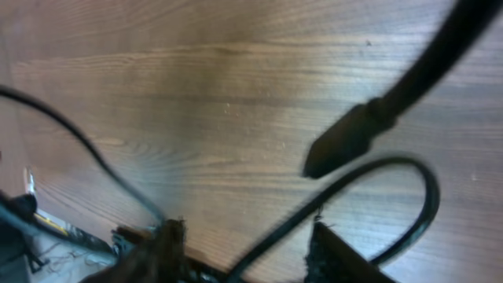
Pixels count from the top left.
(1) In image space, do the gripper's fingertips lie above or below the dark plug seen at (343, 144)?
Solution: below
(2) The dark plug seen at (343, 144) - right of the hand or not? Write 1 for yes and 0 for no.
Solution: 1
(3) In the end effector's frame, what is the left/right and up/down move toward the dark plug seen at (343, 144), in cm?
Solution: right 10.7 and down 5.6
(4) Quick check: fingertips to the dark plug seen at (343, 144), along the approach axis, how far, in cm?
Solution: 19.7
